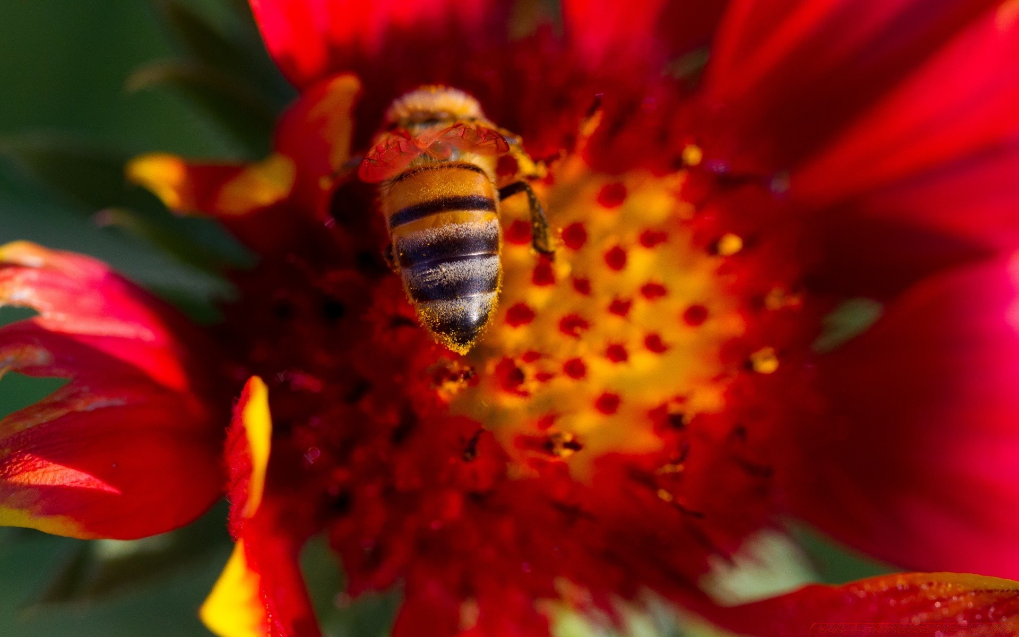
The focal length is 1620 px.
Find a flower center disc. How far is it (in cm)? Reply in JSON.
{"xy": [602, 321], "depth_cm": 7.8}
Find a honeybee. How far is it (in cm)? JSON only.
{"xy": [449, 206], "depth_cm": 7.0}
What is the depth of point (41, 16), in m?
0.097
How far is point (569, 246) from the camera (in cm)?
7.8
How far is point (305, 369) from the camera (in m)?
0.076
